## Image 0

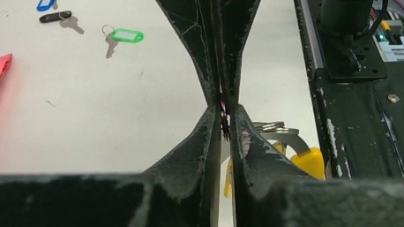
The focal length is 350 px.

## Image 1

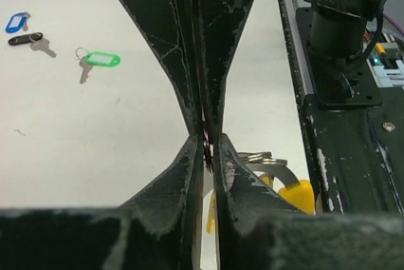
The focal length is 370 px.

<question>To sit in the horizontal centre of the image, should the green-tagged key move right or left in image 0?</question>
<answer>right</answer>
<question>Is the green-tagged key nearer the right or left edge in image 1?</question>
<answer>left</answer>
